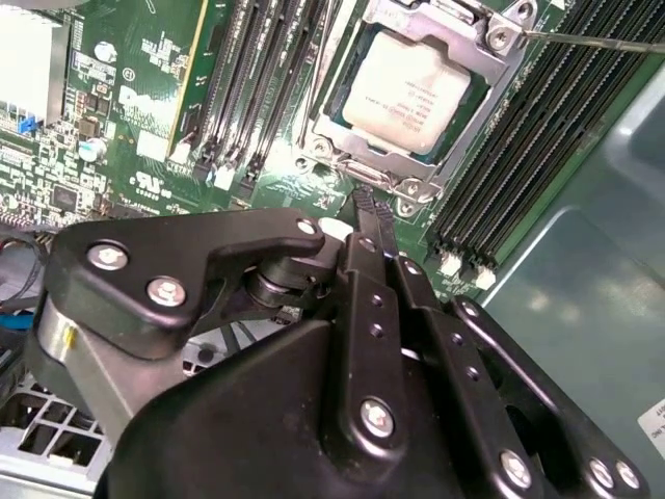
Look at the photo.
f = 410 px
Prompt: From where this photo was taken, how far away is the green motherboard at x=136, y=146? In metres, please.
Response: Estimated at 0.191 m.

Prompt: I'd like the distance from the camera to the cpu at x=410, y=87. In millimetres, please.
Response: It's about 167 mm away.

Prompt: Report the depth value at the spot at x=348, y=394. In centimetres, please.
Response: Depth: 6.4 cm.

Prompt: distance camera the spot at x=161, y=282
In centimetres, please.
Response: I'd say 7.2 cm.

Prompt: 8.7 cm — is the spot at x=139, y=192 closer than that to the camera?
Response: no

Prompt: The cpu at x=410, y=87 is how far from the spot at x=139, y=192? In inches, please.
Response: About 5.4 in apart.

